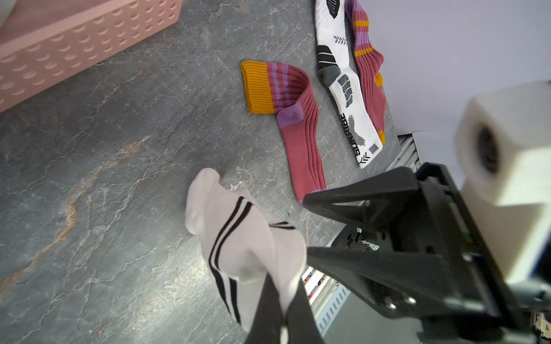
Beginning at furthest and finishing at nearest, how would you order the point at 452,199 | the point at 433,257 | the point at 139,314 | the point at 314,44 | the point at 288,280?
the point at 314,44, the point at 139,314, the point at 452,199, the point at 433,257, the point at 288,280

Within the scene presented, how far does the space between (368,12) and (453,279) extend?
1.815ft

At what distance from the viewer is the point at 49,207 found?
7.10 inches

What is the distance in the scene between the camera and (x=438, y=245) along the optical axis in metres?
0.105

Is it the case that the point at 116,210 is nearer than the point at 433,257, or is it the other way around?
the point at 433,257

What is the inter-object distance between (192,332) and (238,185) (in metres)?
0.183

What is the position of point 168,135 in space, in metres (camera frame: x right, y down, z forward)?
(-0.132, -0.039, 0.233)

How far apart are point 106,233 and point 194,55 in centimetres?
21.9

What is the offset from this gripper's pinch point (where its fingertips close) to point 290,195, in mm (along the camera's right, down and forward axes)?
(22, -8, 236)

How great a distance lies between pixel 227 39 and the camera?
27.5 cm

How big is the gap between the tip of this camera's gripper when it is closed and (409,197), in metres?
0.102

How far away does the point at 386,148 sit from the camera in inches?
19.39

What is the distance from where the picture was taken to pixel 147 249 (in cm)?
22.0

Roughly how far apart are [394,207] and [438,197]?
26mm

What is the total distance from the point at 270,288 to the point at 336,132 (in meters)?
0.357

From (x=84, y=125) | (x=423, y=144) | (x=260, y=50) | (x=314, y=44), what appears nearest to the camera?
(x=84, y=125)

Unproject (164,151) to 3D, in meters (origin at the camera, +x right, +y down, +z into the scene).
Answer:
(-0.135, -0.021, 0.231)

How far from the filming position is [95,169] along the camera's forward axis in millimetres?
197

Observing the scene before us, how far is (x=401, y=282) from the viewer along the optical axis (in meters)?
0.095

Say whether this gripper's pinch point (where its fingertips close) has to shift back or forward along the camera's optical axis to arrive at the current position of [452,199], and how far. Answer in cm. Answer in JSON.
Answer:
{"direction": "forward", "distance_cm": 3.1}

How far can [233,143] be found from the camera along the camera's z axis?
27.7 centimetres

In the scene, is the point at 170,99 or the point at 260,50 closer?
the point at 170,99

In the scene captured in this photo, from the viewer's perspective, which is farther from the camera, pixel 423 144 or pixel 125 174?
pixel 423 144

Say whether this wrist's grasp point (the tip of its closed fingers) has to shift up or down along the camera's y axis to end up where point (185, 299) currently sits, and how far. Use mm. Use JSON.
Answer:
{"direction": "down", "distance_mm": 101}

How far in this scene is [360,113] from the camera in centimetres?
42.2

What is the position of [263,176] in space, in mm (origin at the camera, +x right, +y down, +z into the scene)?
(-22, 10, 304)

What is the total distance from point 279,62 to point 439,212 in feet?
0.979
